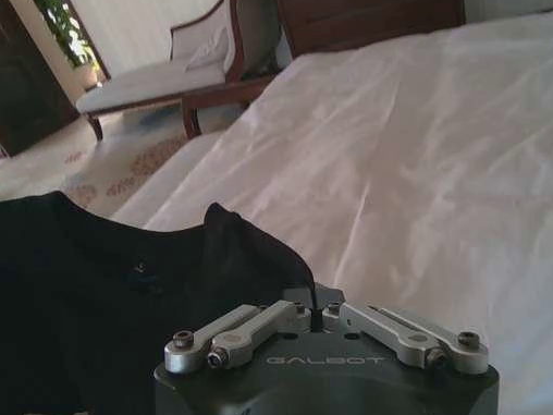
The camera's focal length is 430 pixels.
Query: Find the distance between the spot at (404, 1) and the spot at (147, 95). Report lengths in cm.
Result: 184.2 cm
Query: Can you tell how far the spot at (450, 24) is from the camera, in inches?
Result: 92.6 in
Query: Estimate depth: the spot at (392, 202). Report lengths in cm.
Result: 62.6 cm
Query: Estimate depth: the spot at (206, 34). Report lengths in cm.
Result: 316.3 cm
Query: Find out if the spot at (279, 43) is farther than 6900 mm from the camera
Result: no
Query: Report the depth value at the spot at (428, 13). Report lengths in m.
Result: 2.361 m
